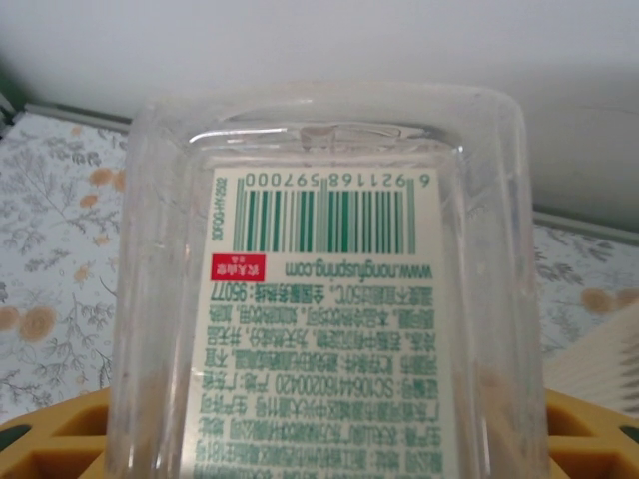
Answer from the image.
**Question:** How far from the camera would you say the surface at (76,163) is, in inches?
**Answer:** 21.4

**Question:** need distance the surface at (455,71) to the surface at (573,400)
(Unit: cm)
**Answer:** 36.1

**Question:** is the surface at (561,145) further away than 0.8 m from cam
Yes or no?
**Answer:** No.

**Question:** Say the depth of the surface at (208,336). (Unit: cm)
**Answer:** 6.9

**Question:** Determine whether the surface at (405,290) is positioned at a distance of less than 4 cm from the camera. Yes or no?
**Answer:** No.

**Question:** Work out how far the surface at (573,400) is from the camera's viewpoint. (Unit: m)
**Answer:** 0.072

